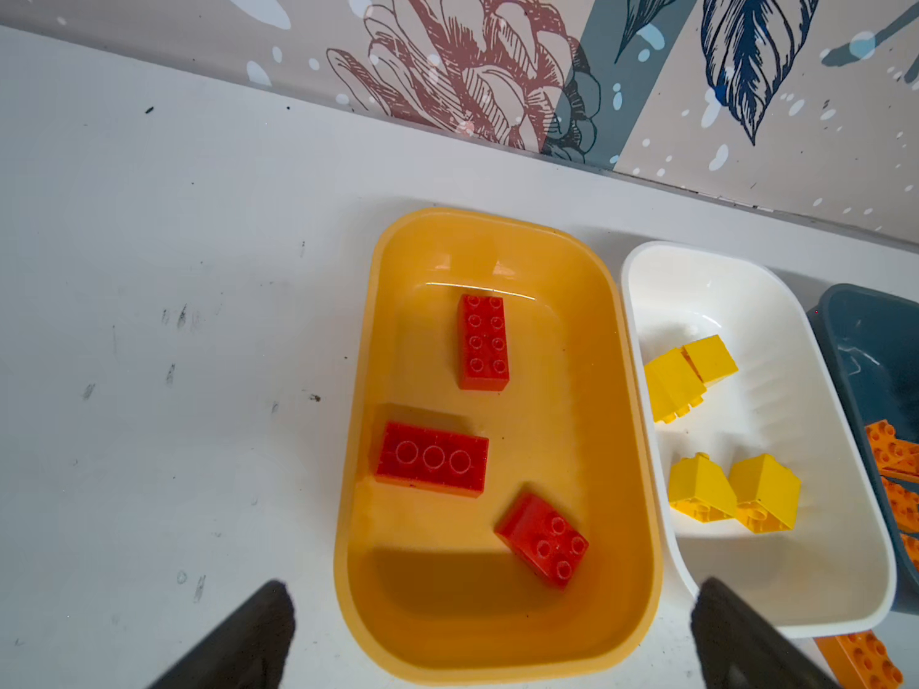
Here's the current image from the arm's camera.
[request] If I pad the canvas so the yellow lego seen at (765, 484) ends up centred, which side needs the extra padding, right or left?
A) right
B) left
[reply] A
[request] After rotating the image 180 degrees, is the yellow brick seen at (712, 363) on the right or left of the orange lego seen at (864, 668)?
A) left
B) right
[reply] B
